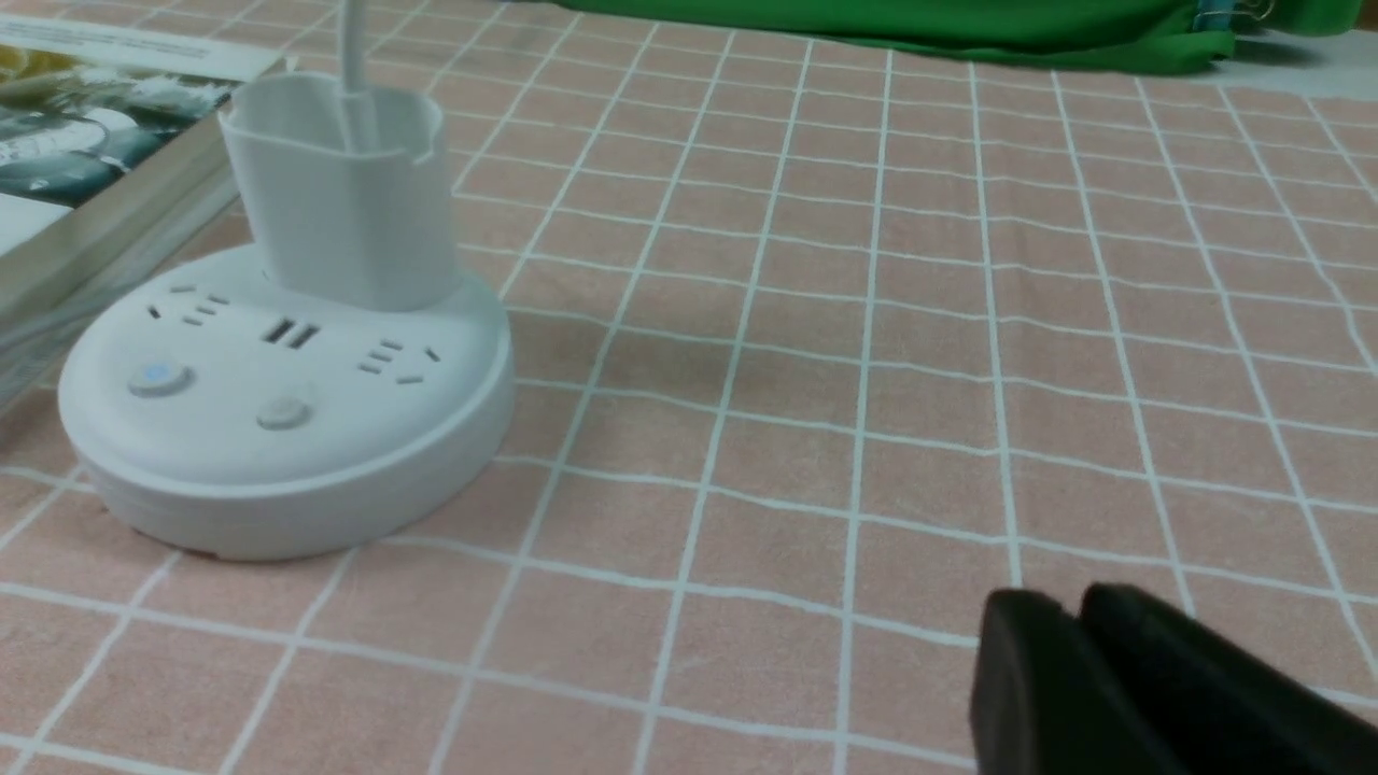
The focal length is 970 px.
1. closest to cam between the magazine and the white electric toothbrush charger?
The white electric toothbrush charger
